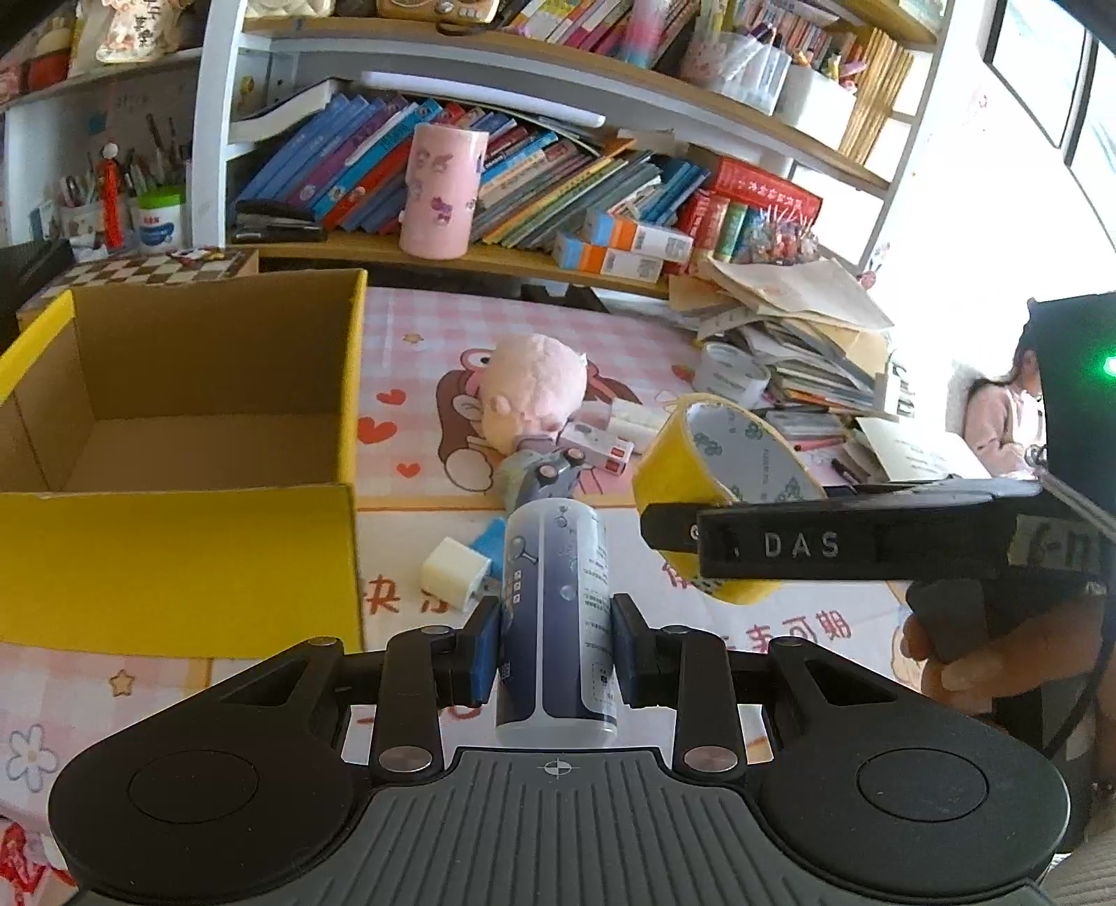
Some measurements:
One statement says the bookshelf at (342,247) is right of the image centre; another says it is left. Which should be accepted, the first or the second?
the second

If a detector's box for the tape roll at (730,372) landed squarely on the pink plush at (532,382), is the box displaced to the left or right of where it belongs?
left

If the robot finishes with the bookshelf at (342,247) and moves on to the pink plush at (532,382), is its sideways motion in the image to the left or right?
right

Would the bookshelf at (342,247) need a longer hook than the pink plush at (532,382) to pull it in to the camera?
yes

